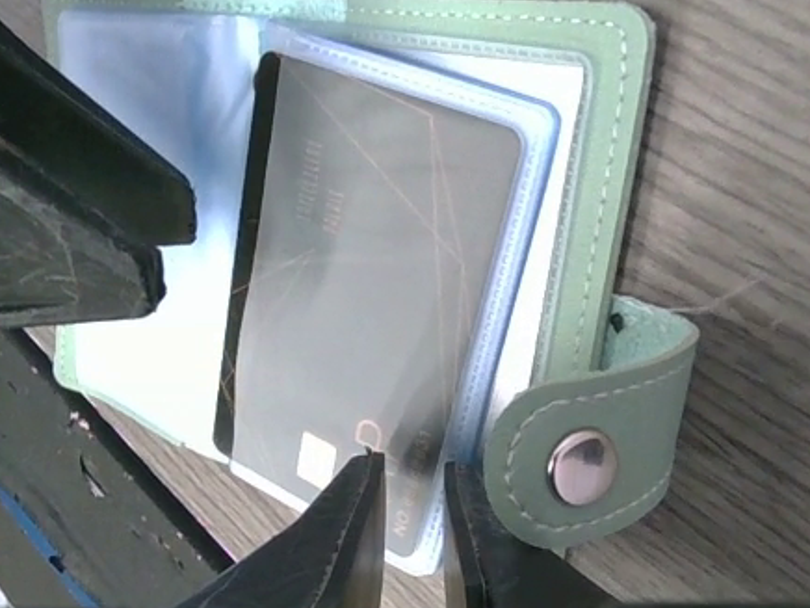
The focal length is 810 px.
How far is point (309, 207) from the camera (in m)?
0.153
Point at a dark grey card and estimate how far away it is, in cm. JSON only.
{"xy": [381, 171], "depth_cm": 14.2}
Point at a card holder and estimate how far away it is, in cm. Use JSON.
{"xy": [578, 443], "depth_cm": 11.0}
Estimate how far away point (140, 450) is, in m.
0.226
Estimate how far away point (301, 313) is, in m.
0.159
